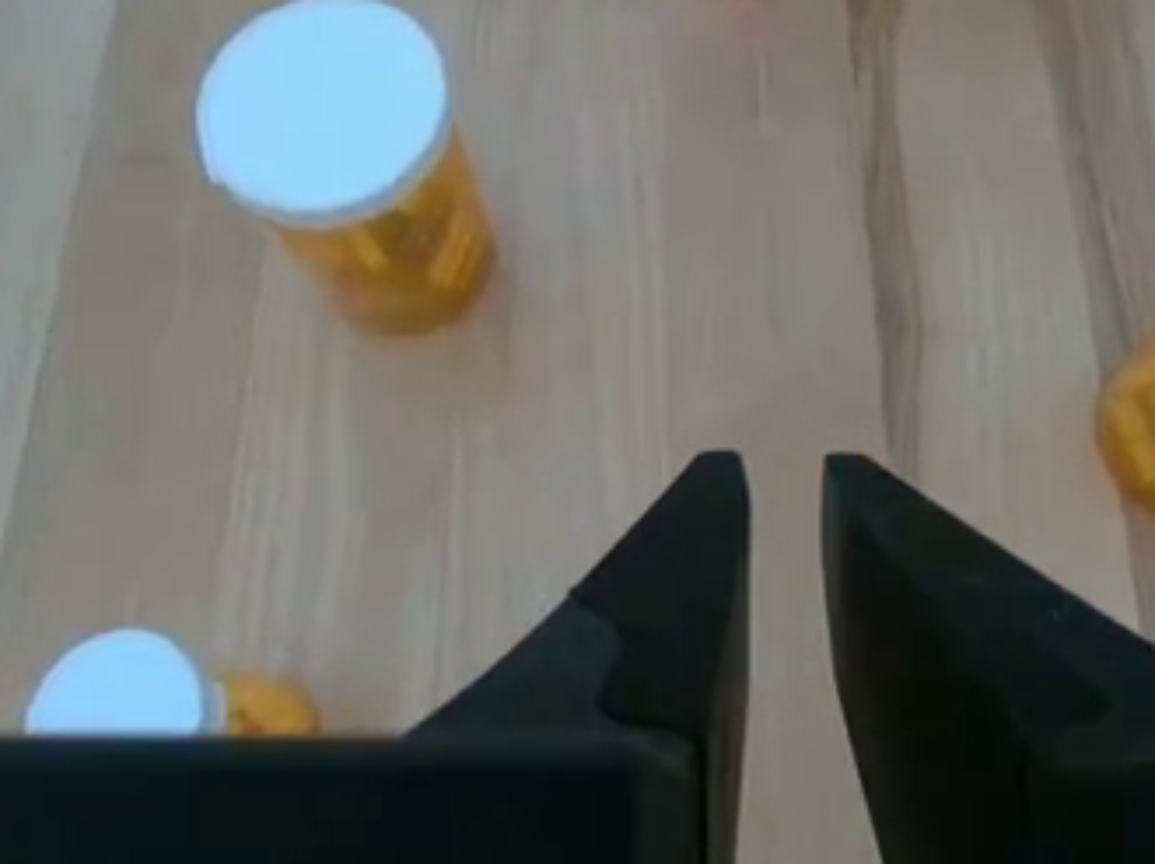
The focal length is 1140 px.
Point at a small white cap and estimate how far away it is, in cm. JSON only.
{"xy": [320, 110], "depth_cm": 19.8}
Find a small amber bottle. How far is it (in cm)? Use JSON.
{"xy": [127, 687], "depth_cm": 16.6}
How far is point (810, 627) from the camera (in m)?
0.226
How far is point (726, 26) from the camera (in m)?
0.283
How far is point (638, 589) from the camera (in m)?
0.076
